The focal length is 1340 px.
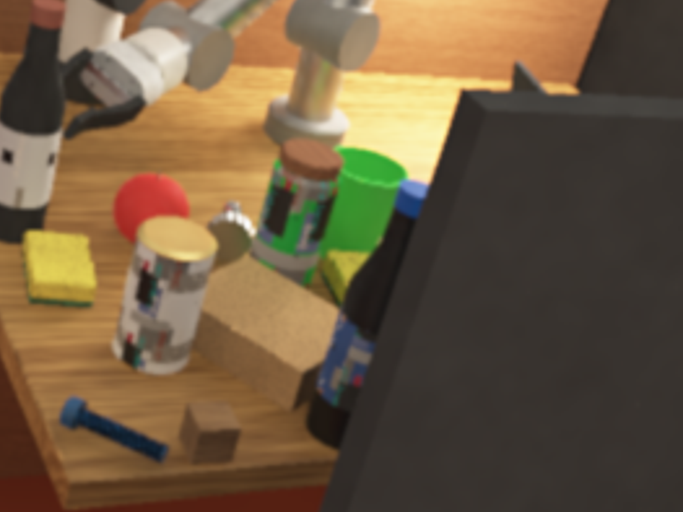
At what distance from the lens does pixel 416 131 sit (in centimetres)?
174.5

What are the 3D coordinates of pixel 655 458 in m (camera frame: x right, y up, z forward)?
(0.157, -0.102, 0.697)

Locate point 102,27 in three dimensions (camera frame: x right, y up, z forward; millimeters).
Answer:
(-277, 265, 1528)

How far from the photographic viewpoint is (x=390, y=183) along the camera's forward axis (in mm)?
1383

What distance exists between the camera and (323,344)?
1.15m

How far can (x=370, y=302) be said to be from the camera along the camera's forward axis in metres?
1.04

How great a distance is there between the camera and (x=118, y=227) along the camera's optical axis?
4.208ft

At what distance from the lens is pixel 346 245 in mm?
1358

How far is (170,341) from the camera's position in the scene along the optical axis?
110.2 centimetres

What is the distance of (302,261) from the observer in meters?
1.25

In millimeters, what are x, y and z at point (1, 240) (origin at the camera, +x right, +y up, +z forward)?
(-320, 15, 1236)

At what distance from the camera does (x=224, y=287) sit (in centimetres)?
119.2
